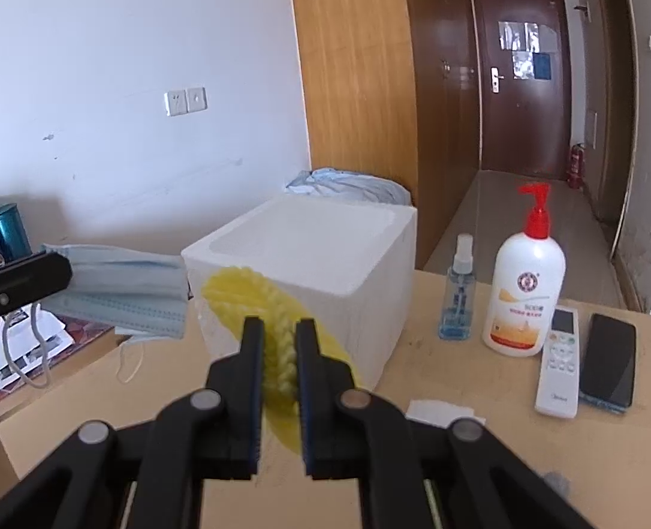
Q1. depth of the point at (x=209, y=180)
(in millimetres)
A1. 1335 mm

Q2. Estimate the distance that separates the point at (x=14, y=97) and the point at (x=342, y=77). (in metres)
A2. 1.403 m

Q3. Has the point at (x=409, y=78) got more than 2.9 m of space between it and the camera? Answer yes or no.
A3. no

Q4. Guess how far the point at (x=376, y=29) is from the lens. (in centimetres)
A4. 139.9 cm

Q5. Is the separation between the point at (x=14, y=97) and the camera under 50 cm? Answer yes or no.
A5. no

